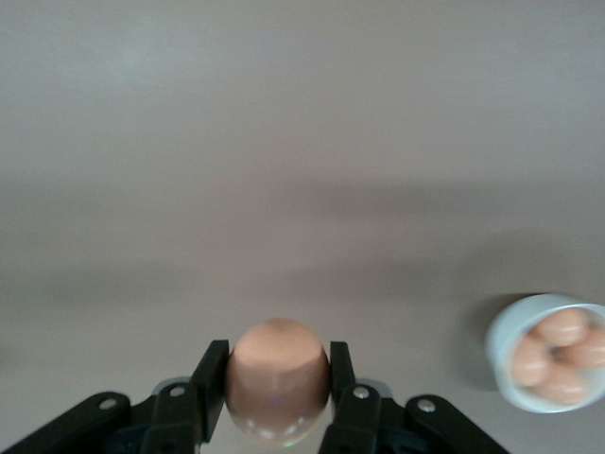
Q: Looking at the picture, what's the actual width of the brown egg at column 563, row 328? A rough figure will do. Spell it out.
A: Forty-two millimetres
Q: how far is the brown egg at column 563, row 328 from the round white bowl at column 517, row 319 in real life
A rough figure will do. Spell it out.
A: Thirty-six millimetres
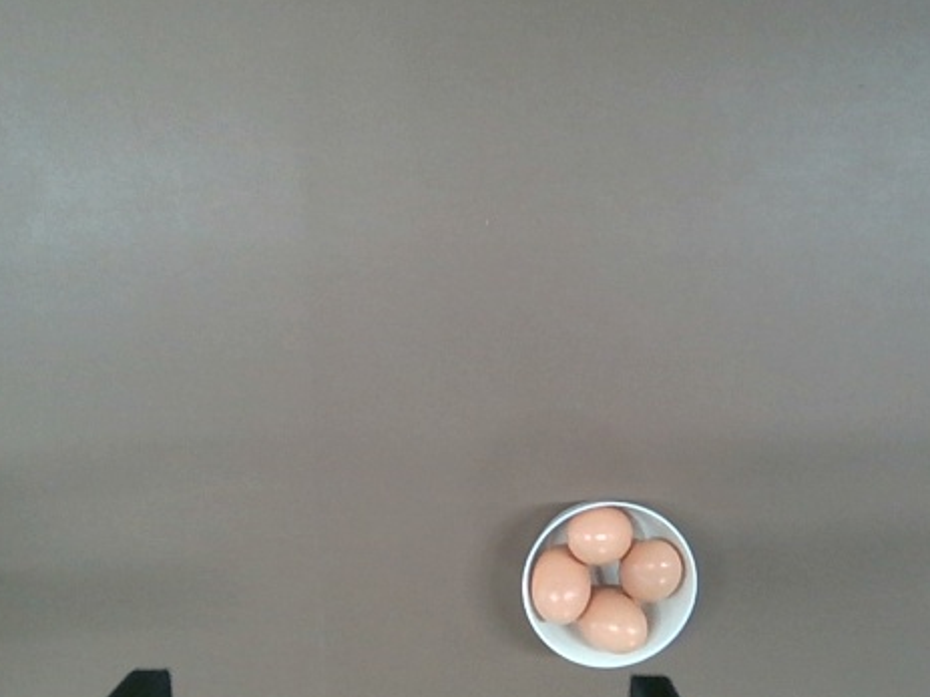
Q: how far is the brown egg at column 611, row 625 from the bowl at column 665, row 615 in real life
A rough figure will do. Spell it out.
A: Forty-four millimetres
